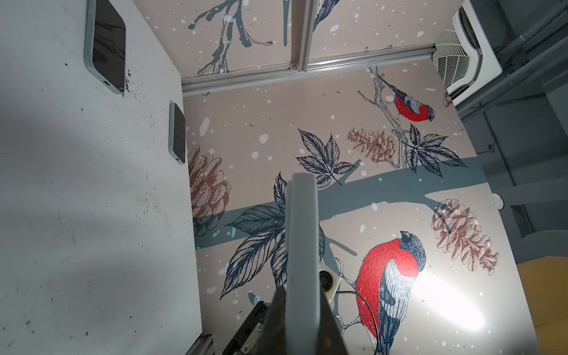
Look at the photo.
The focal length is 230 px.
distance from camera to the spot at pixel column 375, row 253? Close to 68.7 centimeters.
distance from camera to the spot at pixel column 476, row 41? Close to 175.6 centimeters.
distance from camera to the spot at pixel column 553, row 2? Close to 142.2 centimeters.
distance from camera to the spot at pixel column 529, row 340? Close to 65.4 centimeters.
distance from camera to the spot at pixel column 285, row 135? Close to 77.0 centimeters.
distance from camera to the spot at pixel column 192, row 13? Close to 58.1 centimeters.
